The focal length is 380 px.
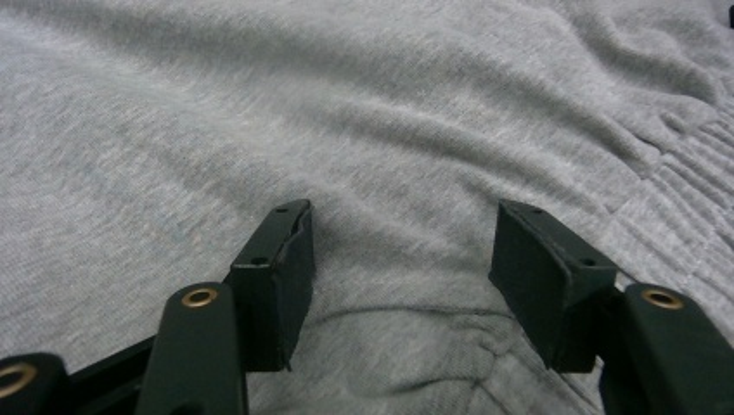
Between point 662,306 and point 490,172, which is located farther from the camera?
point 490,172

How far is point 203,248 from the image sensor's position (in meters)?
0.108

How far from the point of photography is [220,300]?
0.065 metres

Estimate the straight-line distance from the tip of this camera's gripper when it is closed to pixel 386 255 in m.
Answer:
0.008

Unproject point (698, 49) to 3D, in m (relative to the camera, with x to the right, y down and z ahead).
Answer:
(0.157, -0.075, 0.177)

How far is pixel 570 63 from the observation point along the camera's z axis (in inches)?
6.56

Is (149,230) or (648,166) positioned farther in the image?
(648,166)

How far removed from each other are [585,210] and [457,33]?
0.090m

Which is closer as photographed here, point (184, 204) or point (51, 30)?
point (184, 204)

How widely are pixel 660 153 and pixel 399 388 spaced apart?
0.140 m

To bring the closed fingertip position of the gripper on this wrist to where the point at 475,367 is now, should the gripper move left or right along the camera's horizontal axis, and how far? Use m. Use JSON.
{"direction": "right", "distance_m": 0.018}

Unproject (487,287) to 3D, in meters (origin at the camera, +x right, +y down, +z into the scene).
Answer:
(0.035, 0.023, 0.109)

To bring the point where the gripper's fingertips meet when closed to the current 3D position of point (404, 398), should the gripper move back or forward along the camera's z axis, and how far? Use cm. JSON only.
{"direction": "back", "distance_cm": 1.9}

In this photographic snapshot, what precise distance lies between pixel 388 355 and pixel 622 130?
12.9 centimetres

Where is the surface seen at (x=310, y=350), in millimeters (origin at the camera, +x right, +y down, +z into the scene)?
(-15, 38, 99)

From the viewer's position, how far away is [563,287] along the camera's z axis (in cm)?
7.0

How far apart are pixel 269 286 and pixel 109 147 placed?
88 mm

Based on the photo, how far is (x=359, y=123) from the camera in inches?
5.41

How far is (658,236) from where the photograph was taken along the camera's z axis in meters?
0.124

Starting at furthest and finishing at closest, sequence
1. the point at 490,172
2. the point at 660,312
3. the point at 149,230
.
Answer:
the point at 490,172 → the point at 149,230 → the point at 660,312

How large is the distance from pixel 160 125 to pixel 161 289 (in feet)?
0.189

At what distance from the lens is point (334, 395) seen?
0.096 m

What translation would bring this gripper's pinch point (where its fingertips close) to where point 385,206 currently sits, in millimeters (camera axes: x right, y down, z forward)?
(-4, -8, 9)

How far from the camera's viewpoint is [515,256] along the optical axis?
0.089 metres

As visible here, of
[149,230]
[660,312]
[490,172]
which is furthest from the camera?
[490,172]

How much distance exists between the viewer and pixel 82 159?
0.118m
